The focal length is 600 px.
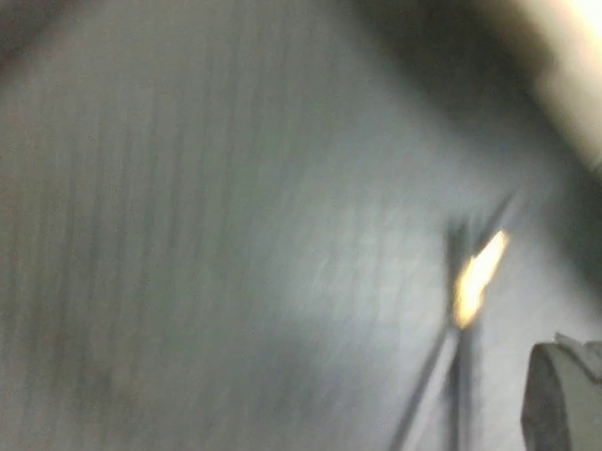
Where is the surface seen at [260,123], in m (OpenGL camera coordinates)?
(-0.019, 0.048, -0.285)

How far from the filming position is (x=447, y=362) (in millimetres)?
276

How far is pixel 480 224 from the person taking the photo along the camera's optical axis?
28.4cm

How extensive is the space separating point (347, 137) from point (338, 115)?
0.01 metres

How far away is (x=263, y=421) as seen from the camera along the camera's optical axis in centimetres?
27.0

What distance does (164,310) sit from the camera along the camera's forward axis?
274 mm

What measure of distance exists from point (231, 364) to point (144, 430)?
4.6 centimetres

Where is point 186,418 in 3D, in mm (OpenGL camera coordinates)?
(-50, -85, -269)

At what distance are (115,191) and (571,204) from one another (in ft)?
0.71

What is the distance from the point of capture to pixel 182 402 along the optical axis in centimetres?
27.0

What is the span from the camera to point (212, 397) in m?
0.27

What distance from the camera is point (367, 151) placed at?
0.937ft

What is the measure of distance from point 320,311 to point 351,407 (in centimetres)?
4.6

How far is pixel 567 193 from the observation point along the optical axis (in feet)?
0.94

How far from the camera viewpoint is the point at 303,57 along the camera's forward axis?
11.33 inches

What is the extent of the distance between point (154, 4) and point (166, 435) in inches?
7.68

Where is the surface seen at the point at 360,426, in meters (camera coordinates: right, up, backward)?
(0.027, -0.092, -0.271)

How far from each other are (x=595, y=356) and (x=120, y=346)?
0.22 metres
